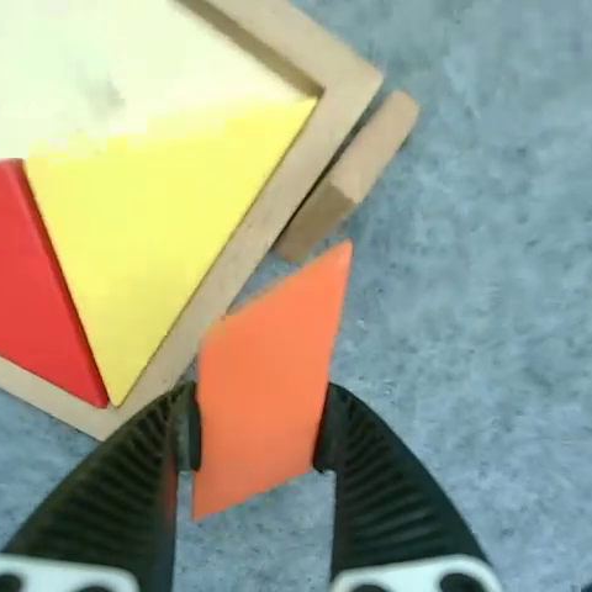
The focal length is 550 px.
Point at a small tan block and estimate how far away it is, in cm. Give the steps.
Location: (352, 172)
Endpoints: (290, 259), (411, 97)
Size in pixels = √((411 − 290)² + (259 − 97)²) = 202 px
True size ≈ 4.6 cm
Distance = focal length × true size ÷ size in pixels = 550 × 4.6 ÷ 202 = 12.5 cm
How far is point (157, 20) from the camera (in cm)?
12.1
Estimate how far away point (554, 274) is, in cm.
14.5
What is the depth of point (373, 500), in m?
0.090
